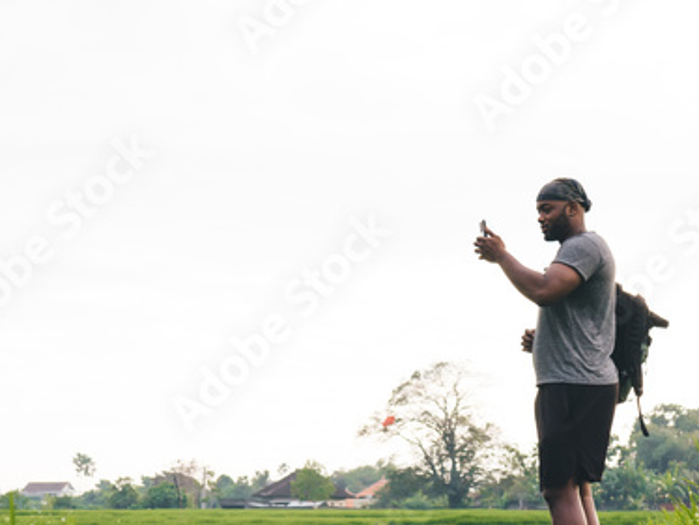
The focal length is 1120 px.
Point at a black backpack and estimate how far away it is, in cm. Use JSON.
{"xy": [632, 348], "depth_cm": 497.7}
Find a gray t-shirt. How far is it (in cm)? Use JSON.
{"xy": [580, 318], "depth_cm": 420.9}
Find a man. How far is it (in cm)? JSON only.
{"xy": [570, 380], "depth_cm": 418.7}
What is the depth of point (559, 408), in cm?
419.3
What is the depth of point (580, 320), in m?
4.206
